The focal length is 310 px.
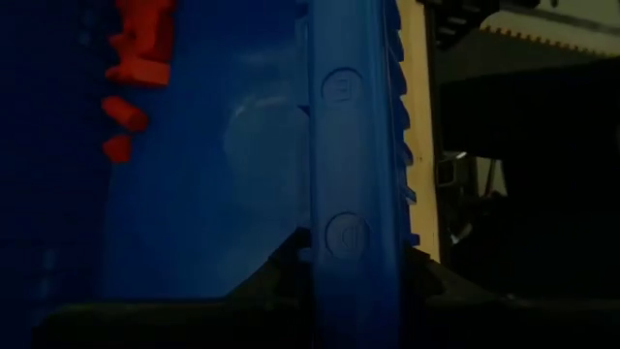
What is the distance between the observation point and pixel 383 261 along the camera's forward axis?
0.214 ft

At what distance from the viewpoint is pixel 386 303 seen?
64 mm

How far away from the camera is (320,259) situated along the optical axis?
2.72 inches

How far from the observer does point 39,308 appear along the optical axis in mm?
170

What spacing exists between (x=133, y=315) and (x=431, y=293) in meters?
0.050

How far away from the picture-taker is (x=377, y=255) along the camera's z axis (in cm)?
6.6

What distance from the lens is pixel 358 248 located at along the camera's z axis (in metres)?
0.067

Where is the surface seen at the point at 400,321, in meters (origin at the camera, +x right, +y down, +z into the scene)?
(0.018, 0.030, 0.064)

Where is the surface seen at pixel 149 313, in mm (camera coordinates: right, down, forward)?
(-18, 15, 34)

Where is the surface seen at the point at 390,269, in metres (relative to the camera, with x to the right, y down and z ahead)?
(0.016, 0.019, 0.065)

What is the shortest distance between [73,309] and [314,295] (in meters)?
0.044

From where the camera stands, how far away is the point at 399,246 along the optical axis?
0.219 ft

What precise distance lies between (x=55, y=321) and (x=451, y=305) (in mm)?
53

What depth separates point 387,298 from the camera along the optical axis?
0.209 feet

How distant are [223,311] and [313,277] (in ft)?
0.118

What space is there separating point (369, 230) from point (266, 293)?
0.99 inches

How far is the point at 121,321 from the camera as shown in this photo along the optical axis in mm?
34
